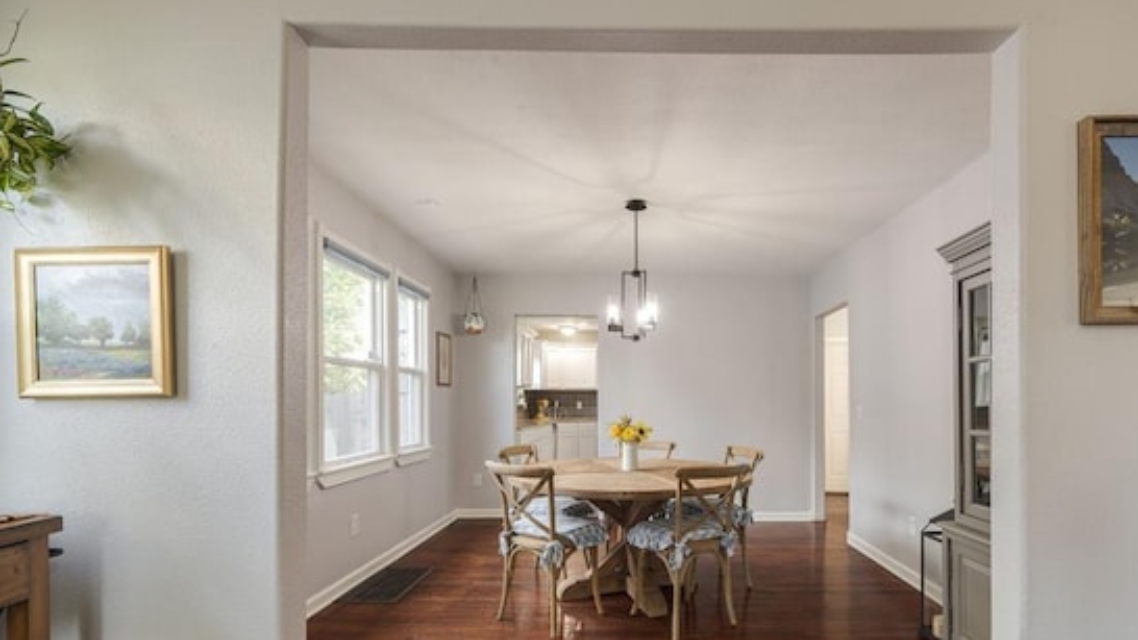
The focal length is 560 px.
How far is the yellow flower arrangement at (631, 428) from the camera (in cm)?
354.3
